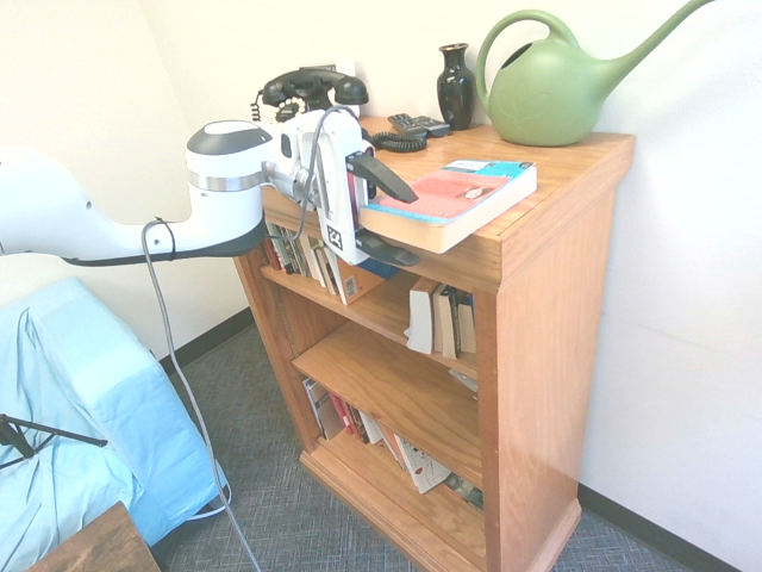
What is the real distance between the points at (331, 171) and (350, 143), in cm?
4.2
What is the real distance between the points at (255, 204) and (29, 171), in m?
0.249
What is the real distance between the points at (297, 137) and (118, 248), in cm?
25.0
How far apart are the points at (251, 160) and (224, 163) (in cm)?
3.7
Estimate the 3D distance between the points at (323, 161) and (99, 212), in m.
0.262
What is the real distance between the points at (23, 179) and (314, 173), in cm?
30.1
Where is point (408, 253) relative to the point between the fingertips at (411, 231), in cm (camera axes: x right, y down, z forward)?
0.0, 2.2, 3.7
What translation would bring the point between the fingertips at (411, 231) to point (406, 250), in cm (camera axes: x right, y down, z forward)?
-0.3, 1.8, 4.0
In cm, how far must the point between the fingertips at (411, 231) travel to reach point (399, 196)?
4.9
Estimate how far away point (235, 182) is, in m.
0.600
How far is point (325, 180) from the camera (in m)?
0.579
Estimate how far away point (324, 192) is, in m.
0.603
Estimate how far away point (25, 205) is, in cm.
45.8
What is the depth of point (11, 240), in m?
0.466
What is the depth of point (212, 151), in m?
0.576
